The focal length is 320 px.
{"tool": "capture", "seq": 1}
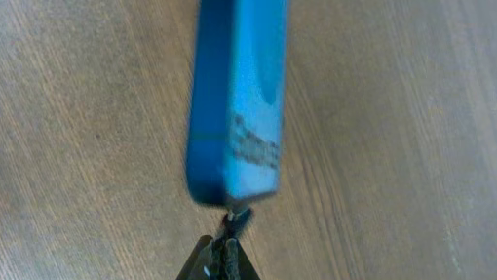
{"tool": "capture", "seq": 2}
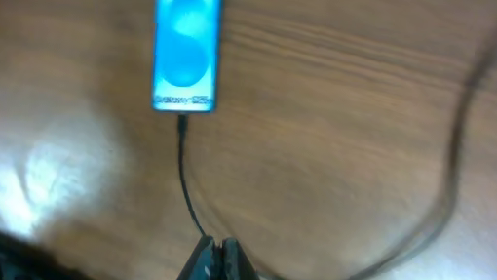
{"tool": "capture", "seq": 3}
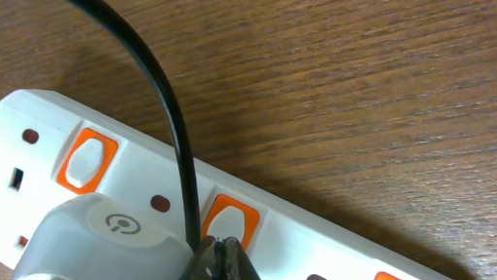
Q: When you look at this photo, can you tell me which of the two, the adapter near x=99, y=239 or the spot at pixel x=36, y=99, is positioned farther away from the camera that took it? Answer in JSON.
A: {"value": "spot at pixel x=36, y=99"}
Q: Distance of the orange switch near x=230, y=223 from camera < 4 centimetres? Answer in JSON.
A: {"value": false}
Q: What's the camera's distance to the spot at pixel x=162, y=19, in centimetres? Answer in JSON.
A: {"value_cm": 12.0}
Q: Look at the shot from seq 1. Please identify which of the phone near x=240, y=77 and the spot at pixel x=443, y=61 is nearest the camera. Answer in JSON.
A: {"value": "phone near x=240, y=77"}
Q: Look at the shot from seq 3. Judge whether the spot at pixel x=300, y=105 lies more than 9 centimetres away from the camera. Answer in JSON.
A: {"value": true}
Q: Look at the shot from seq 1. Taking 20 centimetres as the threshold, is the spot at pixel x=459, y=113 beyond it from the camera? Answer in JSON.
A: {"value": true}
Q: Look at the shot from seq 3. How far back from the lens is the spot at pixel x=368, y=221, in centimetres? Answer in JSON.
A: {"value_cm": 11.8}
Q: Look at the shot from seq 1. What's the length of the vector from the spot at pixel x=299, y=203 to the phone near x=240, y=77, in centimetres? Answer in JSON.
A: {"value_cm": 25.6}
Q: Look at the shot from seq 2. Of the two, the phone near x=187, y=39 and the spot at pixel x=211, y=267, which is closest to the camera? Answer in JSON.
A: {"value": "spot at pixel x=211, y=267"}
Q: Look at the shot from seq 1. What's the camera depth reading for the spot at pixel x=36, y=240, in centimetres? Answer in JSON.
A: {"value_cm": 20.3}
